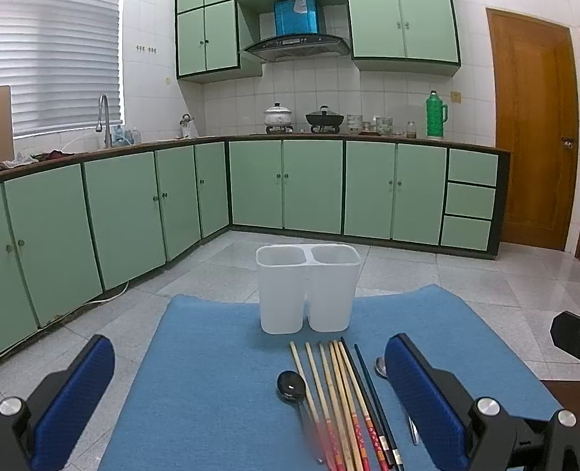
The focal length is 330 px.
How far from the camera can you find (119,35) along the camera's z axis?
186.8 cm

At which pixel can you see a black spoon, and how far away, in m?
(292, 387), 0.363 m

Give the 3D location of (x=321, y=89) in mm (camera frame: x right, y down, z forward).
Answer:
(300, -1260, 2652)

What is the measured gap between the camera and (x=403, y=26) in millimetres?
1878

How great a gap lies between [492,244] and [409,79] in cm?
144.5

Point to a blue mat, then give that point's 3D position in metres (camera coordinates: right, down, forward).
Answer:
(228, 460), at (-0.054, 0.219, 0.264)

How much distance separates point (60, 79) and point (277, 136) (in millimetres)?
1574

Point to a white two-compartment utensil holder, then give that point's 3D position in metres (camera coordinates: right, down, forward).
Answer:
(306,286), at (0.024, 0.071, 0.454)

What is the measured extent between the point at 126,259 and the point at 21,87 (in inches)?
47.87

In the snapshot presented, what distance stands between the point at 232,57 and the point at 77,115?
1298mm

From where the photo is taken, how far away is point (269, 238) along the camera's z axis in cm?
251.4

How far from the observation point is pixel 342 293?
46.3cm

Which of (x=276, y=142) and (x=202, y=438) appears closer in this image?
(x=202, y=438)

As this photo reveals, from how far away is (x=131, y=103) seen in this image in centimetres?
213.3

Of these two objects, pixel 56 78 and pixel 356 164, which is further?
pixel 356 164

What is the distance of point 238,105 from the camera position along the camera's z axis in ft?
9.615

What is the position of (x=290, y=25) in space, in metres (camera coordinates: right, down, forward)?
(0.054, -1.677, 2.263)

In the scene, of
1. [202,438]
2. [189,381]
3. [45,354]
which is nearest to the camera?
[202,438]

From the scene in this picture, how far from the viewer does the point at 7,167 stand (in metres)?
0.961

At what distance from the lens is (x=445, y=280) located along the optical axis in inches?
70.84

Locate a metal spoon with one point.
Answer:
(381, 367)
